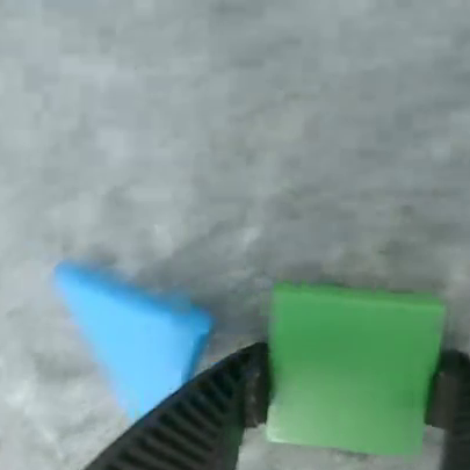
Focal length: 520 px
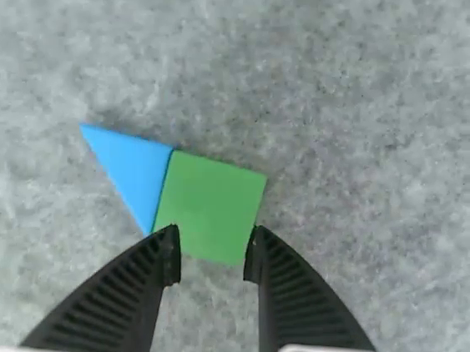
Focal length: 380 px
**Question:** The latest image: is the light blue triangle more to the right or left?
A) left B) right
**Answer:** A) left

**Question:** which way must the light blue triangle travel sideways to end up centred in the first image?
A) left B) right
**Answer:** B) right

